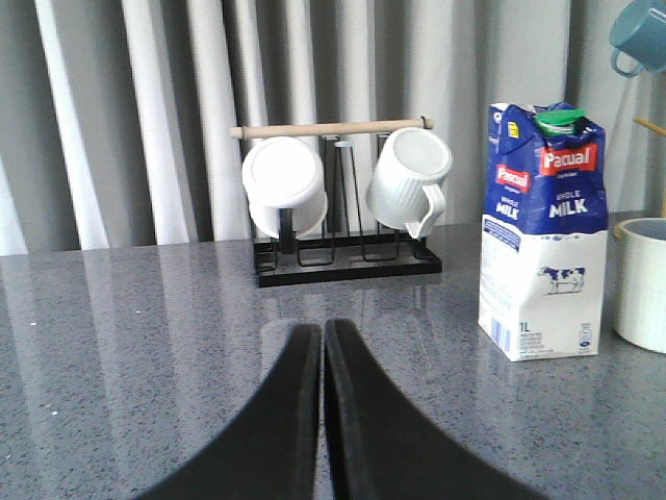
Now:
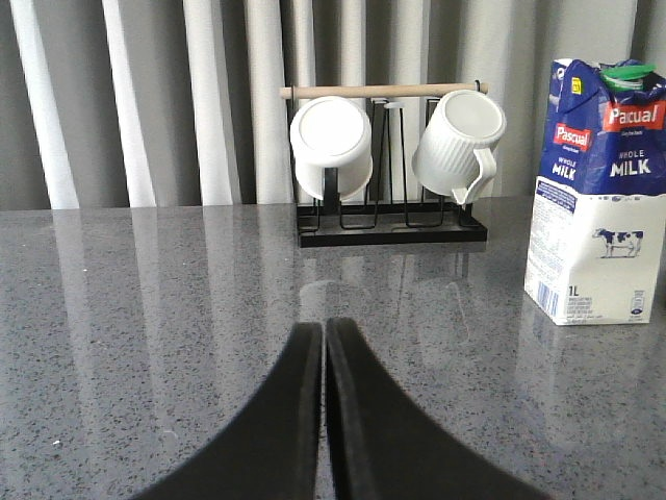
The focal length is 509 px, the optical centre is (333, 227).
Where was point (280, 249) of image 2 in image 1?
[238, 290]
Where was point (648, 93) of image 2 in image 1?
[579, 137]
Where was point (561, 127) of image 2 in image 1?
[502, 168]
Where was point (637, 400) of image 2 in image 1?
[589, 438]
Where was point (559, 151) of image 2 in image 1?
[501, 191]
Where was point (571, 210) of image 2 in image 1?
[516, 249]
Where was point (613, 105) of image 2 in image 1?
[547, 150]
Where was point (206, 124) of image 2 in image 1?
[159, 163]
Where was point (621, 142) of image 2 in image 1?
[558, 184]
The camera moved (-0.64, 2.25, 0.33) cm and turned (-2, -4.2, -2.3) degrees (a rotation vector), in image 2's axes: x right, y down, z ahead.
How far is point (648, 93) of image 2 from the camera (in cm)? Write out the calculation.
In image 1: (579, 137)
Lens distortion: small
With the camera's turn undone = (579, 137) rotated by (2, 4.2, 2.3) degrees = (633, 126)
Parallax in y = 126 − 93 = 33 px
Pixels from centre = 126 − 227 = -101 px
Depth = (focal length × move down − pixels from centre × move ahead) ÷ parallax = (509 × 2.25 − (-101) × 0.33) ÷ 33 = (1145.25 − (-33.33)) ÷ 33 = 1178.58 ÷ 33 = 35.7 cm
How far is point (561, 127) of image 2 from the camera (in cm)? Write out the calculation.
In image 1: (502, 168)
Lens distortion: small
With the camera's turn undone = (502, 168) rotated by (2, 4.2, 2.3) degrees = (548, 156)
Parallax in y = 156 − 127 = 29 px
Pixels from centre = 156 − 227 = -71 px
Depth = (focal length × move down − pixels from centre × move ahead) ÷ parallax = (509 × 2.25 − (-71) × 0.33) ÷ 29 = (1145.25 − (-23.43)) ÷ 29 = 1168.68 ÷ 29 = 40.3 cm
